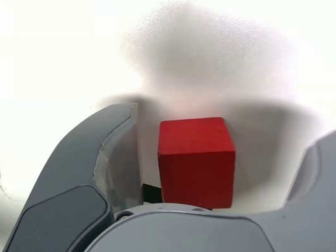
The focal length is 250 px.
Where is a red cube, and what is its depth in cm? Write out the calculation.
Position in the image: (196, 168)
Edge pixels: (158, 163), (235, 163)
Apparent size = 235 - 158 = 77 px
True size ≈ 3.8 cm
Distance from the camera = focal length · true size / apparent size = 250 · 3.8 / 77 = 12.3 cm
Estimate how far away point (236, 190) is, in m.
0.185
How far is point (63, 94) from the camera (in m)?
0.165
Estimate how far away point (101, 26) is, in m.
0.141
